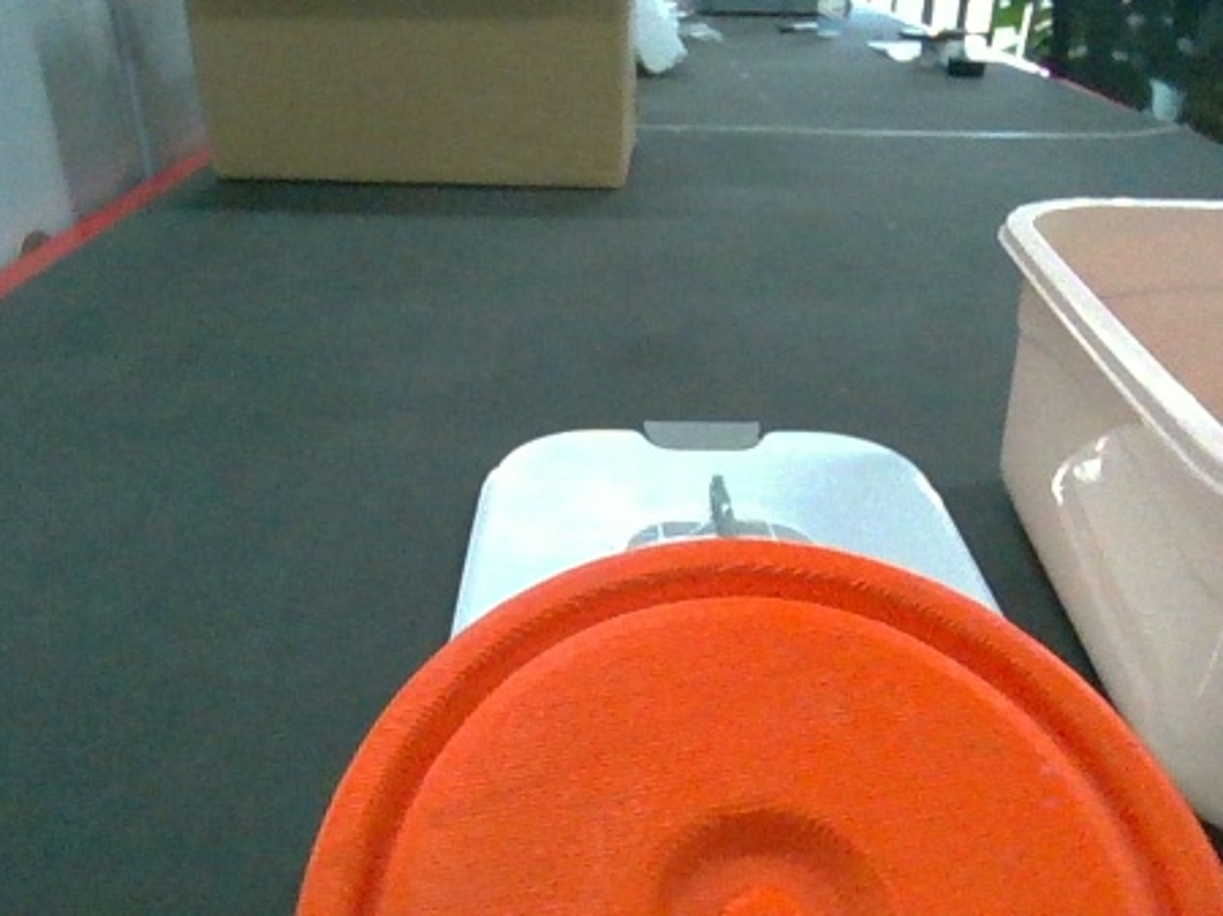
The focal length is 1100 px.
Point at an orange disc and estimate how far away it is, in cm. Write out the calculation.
Location: (740, 862)
Endpoints: (313, 858), (1213, 858)
Size in pixels = 1213 - 313 = 900 px
Physical size: about 5.5 cm
Depth = focal length * physical size / size in pixels = 1100 * 5.5 / 900 = 6.7 cm
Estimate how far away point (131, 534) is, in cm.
57.1
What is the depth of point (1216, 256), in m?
0.543
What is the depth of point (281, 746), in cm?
43.5
